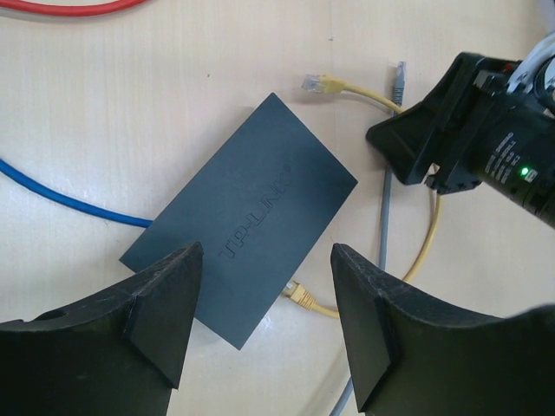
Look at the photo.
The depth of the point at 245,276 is 0.237 metres.
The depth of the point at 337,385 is 0.301 metres.
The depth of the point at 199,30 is 0.262 metres.
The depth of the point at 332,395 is 0.299 metres.
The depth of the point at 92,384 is 0.066 metres.
